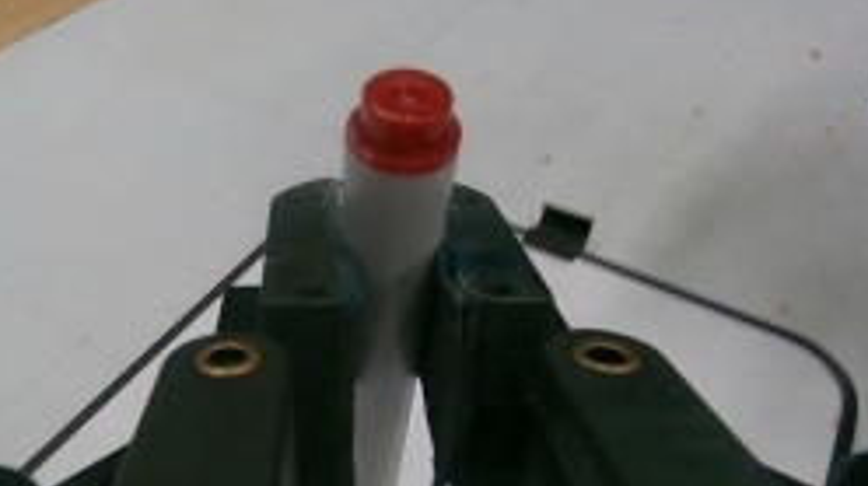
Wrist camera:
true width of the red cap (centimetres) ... 1
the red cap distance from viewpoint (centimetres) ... 8
